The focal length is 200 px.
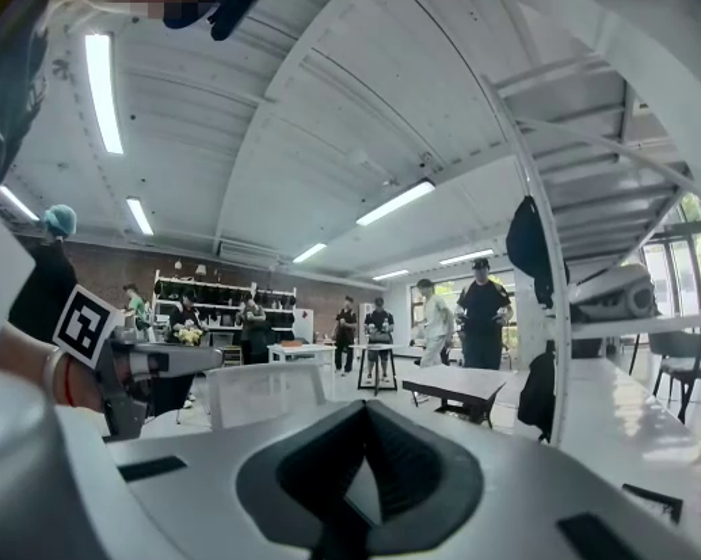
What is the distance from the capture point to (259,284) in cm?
463.9

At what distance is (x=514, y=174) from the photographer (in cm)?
201.4

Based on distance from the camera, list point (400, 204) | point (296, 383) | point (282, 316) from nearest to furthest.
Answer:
point (296, 383)
point (400, 204)
point (282, 316)

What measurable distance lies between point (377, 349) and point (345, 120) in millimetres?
3087

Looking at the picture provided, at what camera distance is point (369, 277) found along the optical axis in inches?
216.67

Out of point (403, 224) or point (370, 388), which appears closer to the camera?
point (370, 388)

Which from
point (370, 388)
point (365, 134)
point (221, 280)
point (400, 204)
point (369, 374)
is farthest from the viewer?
point (221, 280)

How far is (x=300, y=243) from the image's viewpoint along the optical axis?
14.734 feet

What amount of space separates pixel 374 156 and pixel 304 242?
2.643m

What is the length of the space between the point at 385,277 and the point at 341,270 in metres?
1.222

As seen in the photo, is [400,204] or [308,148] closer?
[308,148]

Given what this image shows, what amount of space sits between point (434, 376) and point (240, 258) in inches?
176.60

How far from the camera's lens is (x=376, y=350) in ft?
10.499

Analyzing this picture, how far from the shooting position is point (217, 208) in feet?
9.741

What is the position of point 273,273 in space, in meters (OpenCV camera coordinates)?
(-1.911, -0.183, 4.935)

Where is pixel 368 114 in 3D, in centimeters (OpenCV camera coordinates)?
(13.1, -154.9, 163.6)

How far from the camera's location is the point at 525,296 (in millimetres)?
3708

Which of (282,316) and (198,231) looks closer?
(198,231)

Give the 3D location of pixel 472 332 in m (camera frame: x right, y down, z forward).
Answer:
(1.304, 0.554, 1.899)

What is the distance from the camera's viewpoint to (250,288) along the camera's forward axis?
4.256 meters

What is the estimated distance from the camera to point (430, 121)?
5.315 ft

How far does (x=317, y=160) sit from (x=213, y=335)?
3.534 m

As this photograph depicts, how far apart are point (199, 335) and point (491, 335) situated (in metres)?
2.906
